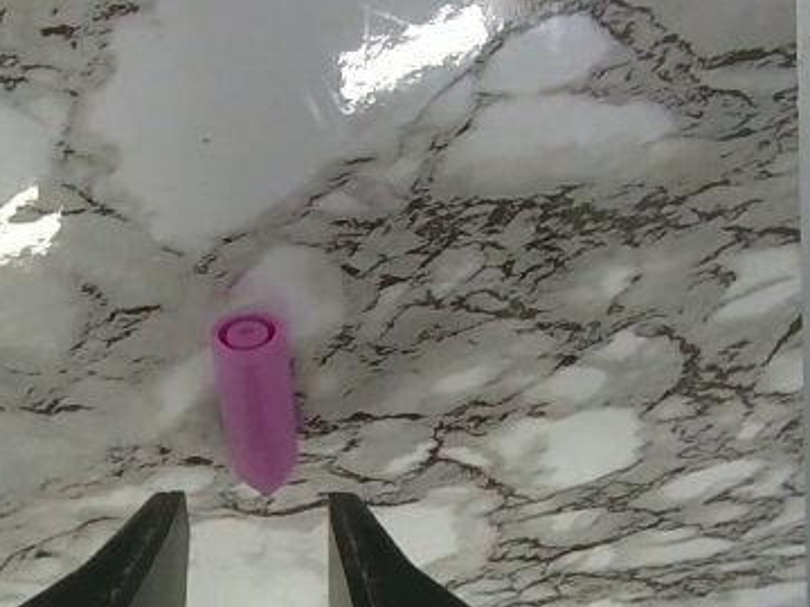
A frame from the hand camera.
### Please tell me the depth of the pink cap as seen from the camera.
around 0.148 m

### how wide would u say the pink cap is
around 0.013 m

